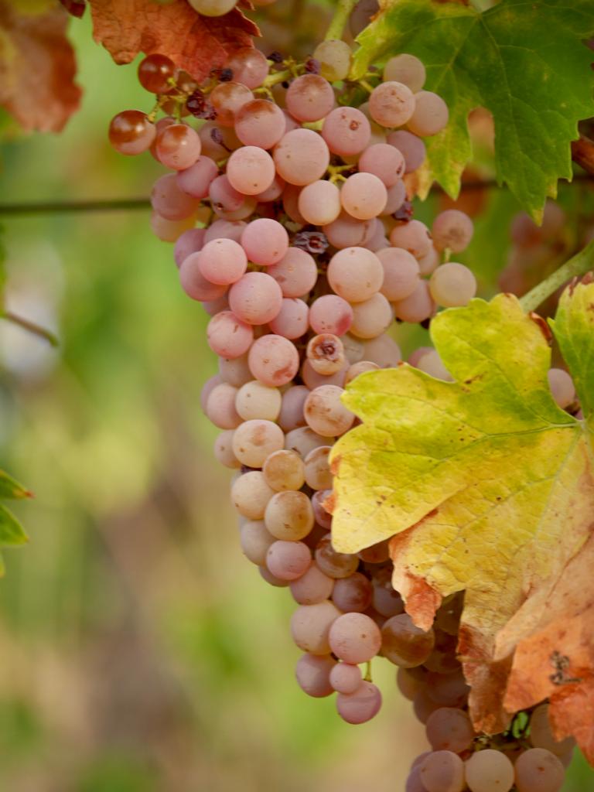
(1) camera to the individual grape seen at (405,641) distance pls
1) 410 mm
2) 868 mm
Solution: 1)
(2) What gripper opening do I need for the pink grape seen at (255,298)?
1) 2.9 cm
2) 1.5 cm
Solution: 2)
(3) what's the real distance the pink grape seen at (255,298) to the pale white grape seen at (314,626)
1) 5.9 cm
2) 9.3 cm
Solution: 2)
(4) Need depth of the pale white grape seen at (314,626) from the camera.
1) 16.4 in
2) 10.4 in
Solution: 1)
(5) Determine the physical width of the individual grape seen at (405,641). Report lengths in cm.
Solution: 1.5 cm.
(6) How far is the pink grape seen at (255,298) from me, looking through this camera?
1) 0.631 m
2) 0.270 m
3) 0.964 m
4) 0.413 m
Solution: 4)
